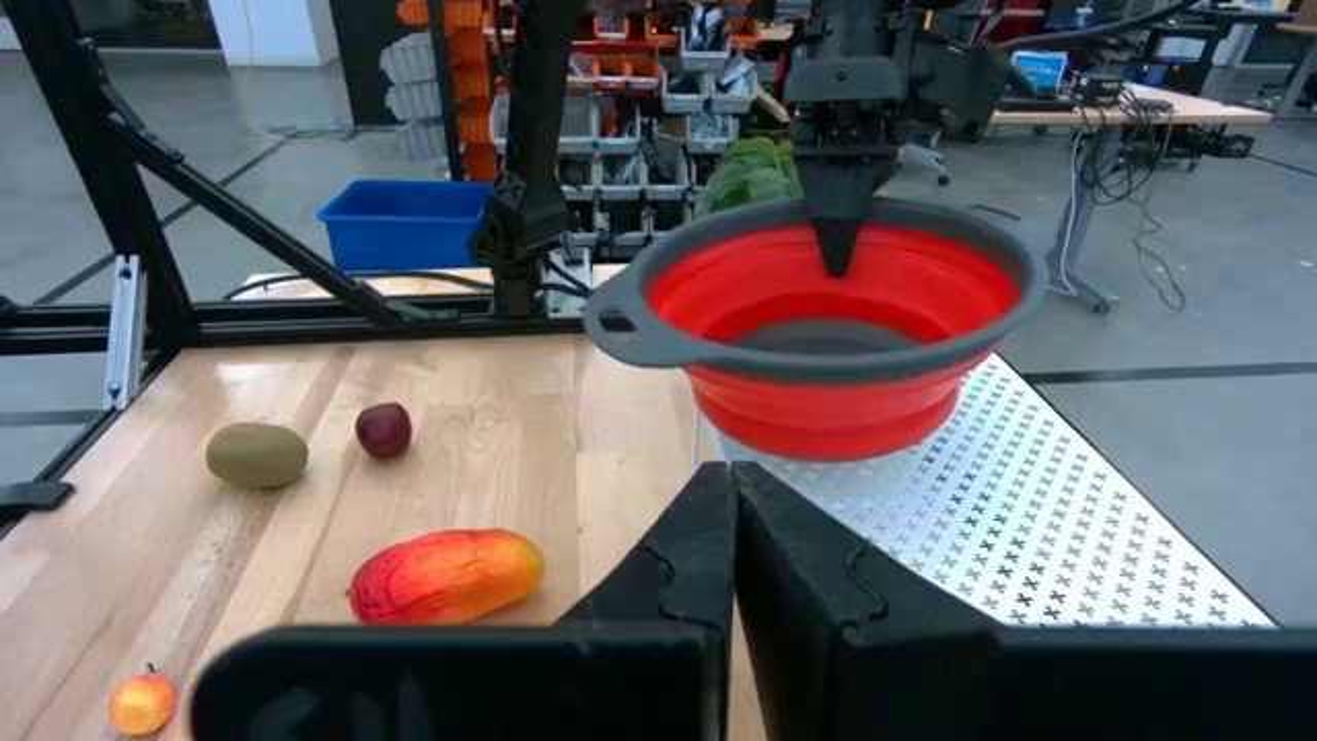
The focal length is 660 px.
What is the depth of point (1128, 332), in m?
2.635
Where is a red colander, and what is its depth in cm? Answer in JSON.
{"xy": [710, 280], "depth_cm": 41.4}
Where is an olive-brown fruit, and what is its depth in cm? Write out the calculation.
Pixel: (254, 451)
Edge pixels: (257, 422), (257, 486)
Apparent span = 486 − 422 = 64 px
Physical span ≈ 5.0 cm
Depth = focal length × physical span ÷ apparent span = 660 × 5.0 ÷ 64 = 51.6 cm
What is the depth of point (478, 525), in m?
0.507
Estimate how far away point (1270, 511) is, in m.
1.779
